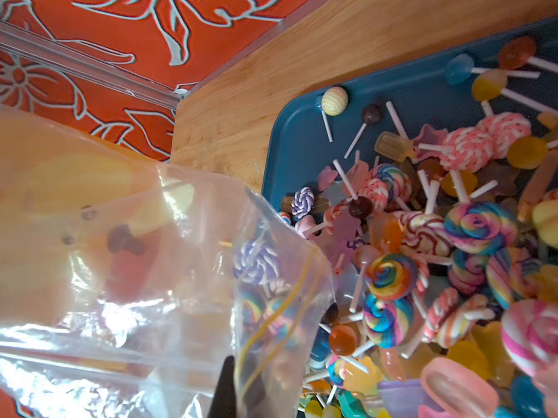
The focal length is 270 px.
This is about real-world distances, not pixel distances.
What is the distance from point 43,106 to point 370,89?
1.911 ft

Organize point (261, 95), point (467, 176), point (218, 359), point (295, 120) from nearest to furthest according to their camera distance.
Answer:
point (218, 359)
point (467, 176)
point (295, 120)
point (261, 95)

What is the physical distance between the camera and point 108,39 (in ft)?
1.434

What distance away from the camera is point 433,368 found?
0.120 meters

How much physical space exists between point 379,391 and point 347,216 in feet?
0.292

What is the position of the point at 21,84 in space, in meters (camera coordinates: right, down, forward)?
(-0.476, -0.214, 0.445)

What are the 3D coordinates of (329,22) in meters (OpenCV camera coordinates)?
(0.047, -0.170, 0.281)

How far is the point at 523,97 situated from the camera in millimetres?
160

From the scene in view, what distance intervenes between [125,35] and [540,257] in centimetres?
55.1

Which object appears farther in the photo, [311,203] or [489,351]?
[311,203]

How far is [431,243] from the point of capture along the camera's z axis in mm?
150

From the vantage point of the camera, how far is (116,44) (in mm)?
449

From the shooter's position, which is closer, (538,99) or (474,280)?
(474,280)

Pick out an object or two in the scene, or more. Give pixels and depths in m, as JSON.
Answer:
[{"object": "candies", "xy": [472, 251], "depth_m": 0.137}]

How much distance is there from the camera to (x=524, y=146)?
155 mm

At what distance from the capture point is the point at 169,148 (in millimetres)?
638

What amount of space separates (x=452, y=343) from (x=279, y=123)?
0.237 m

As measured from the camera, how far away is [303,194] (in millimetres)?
256
